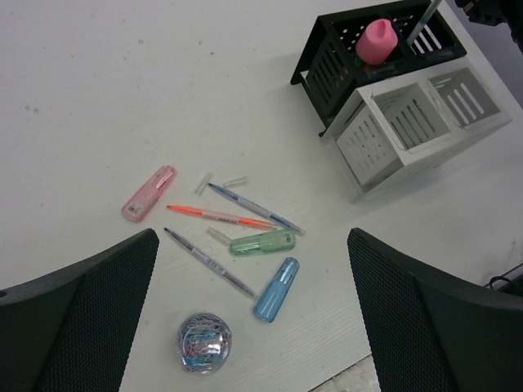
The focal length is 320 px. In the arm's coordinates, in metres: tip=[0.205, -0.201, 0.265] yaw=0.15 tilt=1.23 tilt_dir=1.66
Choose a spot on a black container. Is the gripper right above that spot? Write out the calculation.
Black container: at (328, 73)
Going straight down, the gripper lands at: (218, 297)
Error right in the picture: about 0.126 m
Error up in the picture: about 0.284 m
Picture right, in the arm's axes = (cos(yaw), sin(yaw)) = (cos(0.15), sin(0.15)) = (0.989, 0.149)
Picture up, in the arm's axes = (-sin(yaw), cos(yaw)) = (-0.149, 0.989)
Move = error right * picture right + error up * picture up = 0.126 * (0.989, 0.149) + 0.284 * (-0.149, 0.989) = (0.082, 0.300) m
New position = tip + move = (0.205, -0.201) + (0.082, 0.300) = (0.287, 0.099) m
Length of the move = sqrt(0.082^2 + 0.300^2) = 0.311 m
Lined up (within 0.02 m)? 0.311 >= 0.02, so no
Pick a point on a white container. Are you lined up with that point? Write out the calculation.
White container: at (404, 124)
Going straight down, the gripper lands at: (218, 297)
Error right in the picture: about 0.234 m
Error up in the picture: about 0.223 m
Picture right, in the arm's axes = (cos(yaw), sin(yaw)) = (cos(0.15), sin(0.15)) = (0.989, 0.149)
Picture up, in the arm's axes = (-sin(yaw), cos(yaw)) = (-0.149, 0.989)
Move = error right * picture right + error up * picture up = 0.234 * (0.989, 0.149) + 0.223 * (-0.149, 0.989) = (0.198, 0.255) m
New position = tip + move = (0.205, -0.201) + (0.198, 0.255) = (0.403, 0.054) m
Length of the move = sqrt(0.198^2 + 0.255^2) = 0.323 m
Lined up (within 0.02 m)? 0.323 >= 0.02, so no
